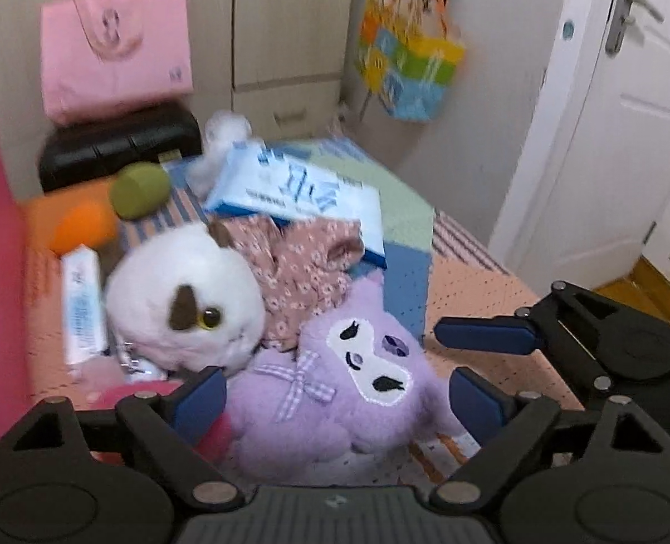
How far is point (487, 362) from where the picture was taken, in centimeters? Around 22.6 centimeters.
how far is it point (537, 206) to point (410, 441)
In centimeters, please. Best guess: 78.8 centimeters.
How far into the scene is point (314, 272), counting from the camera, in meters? Approximately 0.221 meters.
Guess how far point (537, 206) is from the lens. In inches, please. 32.4 inches from the camera.
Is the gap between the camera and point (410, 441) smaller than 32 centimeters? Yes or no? Yes.
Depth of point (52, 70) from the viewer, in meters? Close to 0.593 meters.
